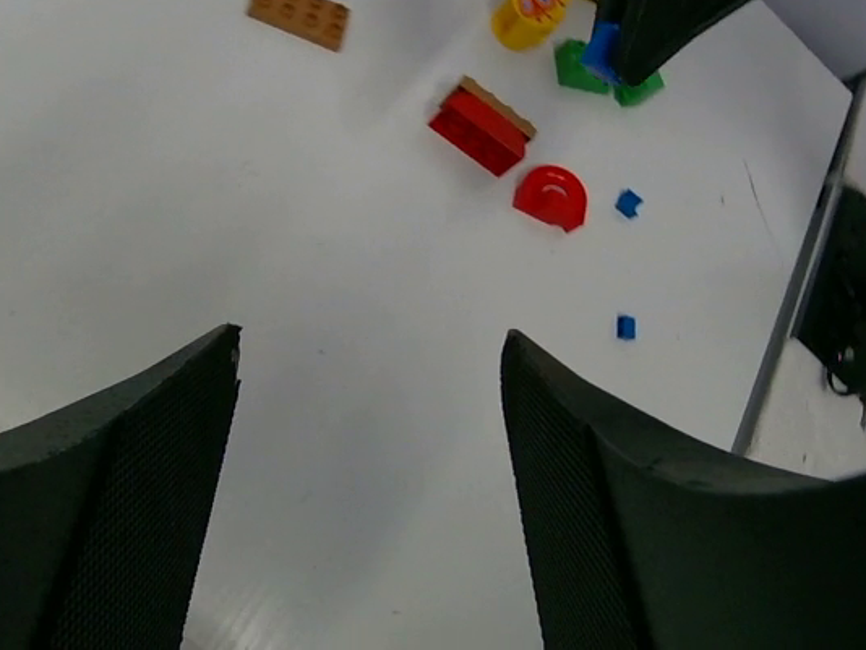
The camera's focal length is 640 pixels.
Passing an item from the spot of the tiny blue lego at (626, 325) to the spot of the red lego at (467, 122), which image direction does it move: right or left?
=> left
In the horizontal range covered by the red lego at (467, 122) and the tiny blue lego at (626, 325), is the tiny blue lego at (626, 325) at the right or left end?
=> right
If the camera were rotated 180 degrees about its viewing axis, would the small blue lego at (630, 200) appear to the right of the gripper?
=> no
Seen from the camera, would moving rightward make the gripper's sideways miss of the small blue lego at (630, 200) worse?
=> no
